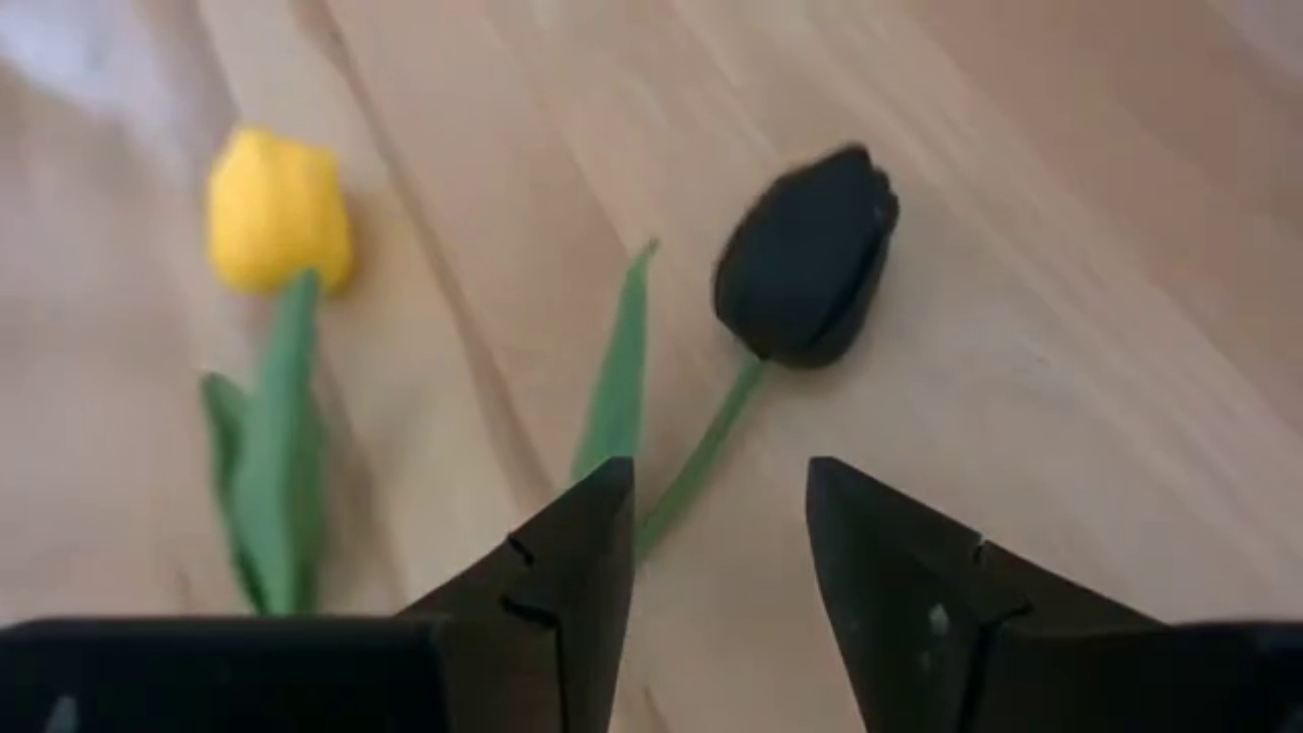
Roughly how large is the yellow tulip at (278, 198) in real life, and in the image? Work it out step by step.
Physical size ≈ 4.3 cm
Endpoints: (275, 135), (283, 286)
Size in pixels = sqrt((283 - 275)^2 + (286 - 135)^2) = 151 px
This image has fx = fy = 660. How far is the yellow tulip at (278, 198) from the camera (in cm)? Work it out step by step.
Depth = focal length * physical size / size in pixels = 660 * 4.3 / 151 = 18.8 cm
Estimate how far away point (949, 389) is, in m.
0.15
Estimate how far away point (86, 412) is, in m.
0.22
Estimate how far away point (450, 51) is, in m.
0.21
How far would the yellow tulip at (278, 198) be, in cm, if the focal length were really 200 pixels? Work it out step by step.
Depth = focal length * physical size / size in pixels = 200 * 4.3 / 151 = 5.7 cm
